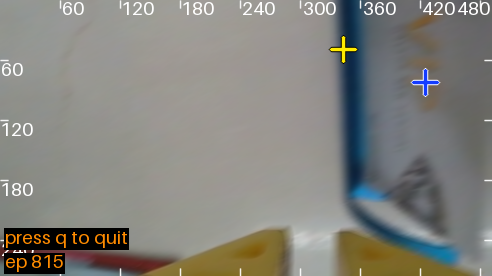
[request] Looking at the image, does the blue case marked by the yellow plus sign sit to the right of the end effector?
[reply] Yep.
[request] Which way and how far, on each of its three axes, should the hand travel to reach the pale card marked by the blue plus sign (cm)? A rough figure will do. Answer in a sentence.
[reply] The fingertips need to go 3 cm right, 2 cm up and 4 cm forward.
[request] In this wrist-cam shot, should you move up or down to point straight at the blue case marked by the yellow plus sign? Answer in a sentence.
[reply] The gripper should go up.
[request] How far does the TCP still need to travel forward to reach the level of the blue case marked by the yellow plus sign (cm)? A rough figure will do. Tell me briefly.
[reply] About 7 cm, forward only.
